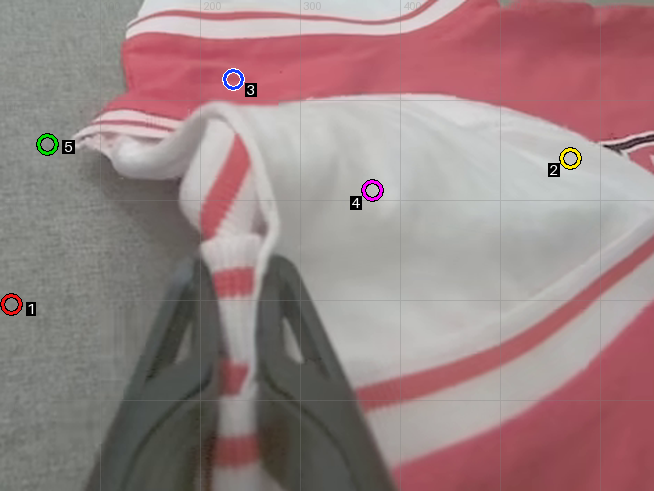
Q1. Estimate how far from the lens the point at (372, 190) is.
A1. ~5.5 in.

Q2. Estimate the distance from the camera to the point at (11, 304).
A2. ~6.4 in.

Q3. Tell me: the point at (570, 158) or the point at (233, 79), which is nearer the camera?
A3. The point at (570, 158).

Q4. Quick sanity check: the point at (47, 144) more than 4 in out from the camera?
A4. Yep.

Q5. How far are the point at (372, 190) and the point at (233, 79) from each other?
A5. ~4.6 in.

